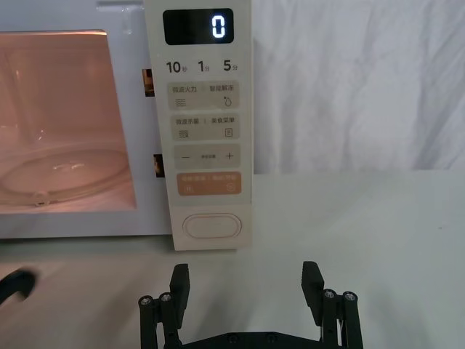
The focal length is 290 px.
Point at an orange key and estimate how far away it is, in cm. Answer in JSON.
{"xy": [210, 184], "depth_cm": 26.1}
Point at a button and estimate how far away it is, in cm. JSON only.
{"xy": [212, 226], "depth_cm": 27.9}
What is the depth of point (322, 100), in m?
0.53
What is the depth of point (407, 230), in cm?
34.1
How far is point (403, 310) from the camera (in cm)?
23.6
